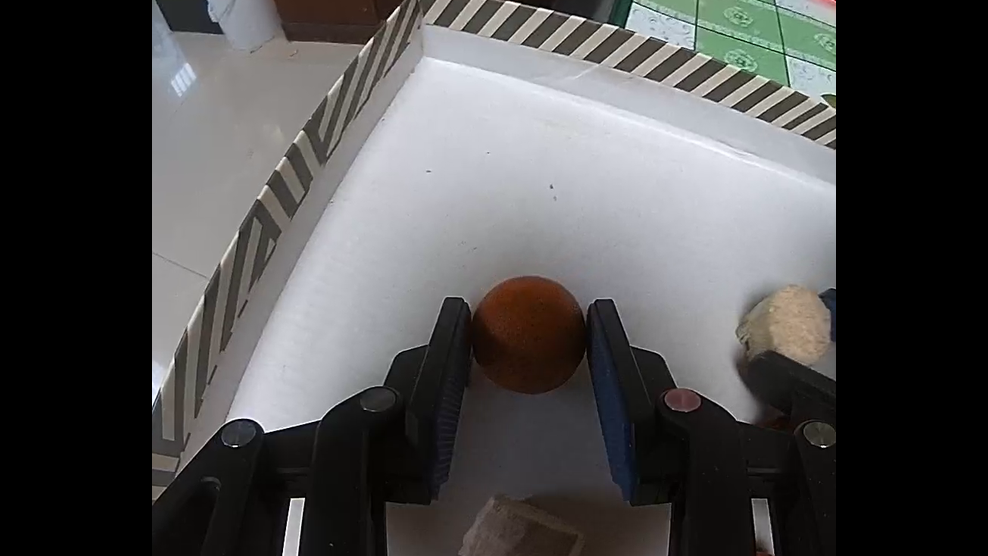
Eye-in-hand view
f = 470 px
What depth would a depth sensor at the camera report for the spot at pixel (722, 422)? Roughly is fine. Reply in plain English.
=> The depth is 7 centimeters.
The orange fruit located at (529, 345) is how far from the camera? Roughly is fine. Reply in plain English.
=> Somewhere near 11 centimeters.
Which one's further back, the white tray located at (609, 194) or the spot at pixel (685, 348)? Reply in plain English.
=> The white tray located at (609, 194) is farther.
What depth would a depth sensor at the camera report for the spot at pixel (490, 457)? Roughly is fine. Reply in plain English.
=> Somewhere near 13 centimeters.
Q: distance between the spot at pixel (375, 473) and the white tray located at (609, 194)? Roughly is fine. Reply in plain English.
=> About 13 centimeters apart.
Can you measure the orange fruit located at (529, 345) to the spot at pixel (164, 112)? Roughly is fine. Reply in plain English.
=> 180 centimeters or so.
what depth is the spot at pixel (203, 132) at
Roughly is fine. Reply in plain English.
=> 125 centimeters or so.
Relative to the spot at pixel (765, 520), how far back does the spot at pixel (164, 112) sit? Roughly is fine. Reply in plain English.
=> Close to 120 centimeters.
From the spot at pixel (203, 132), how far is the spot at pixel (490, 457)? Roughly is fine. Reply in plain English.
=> About 155 centimeters apart.
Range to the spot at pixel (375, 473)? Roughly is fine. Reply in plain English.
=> The depth is 7 centimeters.
